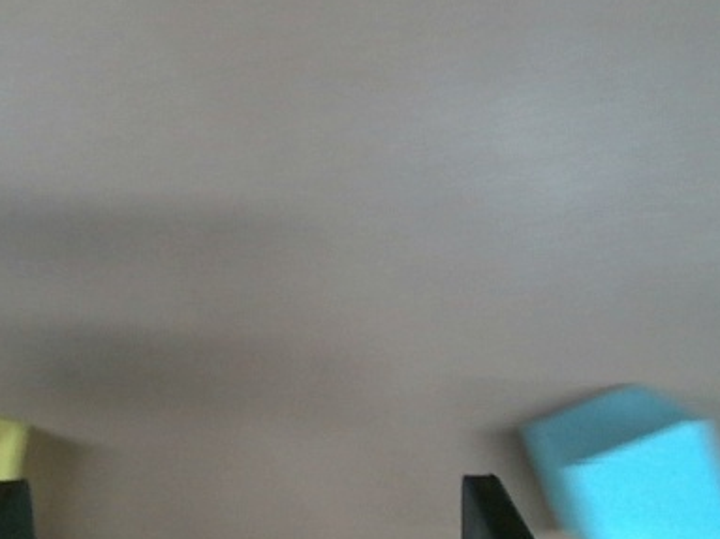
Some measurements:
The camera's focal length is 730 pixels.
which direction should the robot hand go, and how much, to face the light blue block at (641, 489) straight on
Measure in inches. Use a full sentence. The end effector points straight at the light blue block at (641, 489) after shifting 6.2 in right and 2.7 in down.
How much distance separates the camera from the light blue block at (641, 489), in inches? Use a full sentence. By my estimate, the light blue block at (641, 489) is 11.9 in from the camera.
